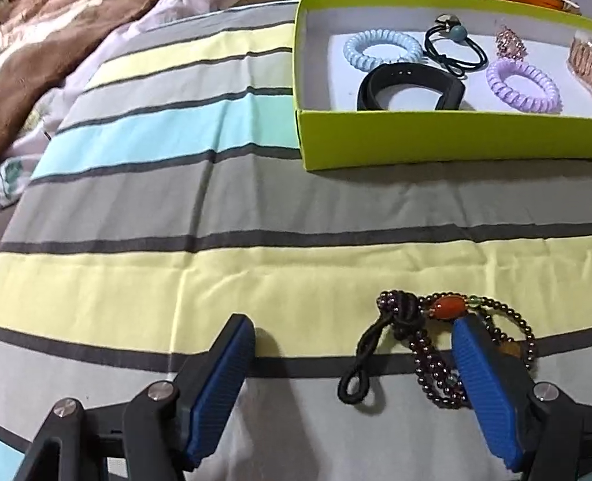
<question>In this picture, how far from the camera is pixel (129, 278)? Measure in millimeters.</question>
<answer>144 millimeters</answer>
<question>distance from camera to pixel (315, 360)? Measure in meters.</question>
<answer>0.117 meters</answer>
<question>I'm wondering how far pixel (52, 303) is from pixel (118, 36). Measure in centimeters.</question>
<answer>45.9 centimeters</answer>
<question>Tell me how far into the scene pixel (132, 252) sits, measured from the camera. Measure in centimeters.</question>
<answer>15.1 centimeters</answer>
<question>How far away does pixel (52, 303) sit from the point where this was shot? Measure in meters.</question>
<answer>0.143 meters</answer>
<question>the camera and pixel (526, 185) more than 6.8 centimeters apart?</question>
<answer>yes</answer>
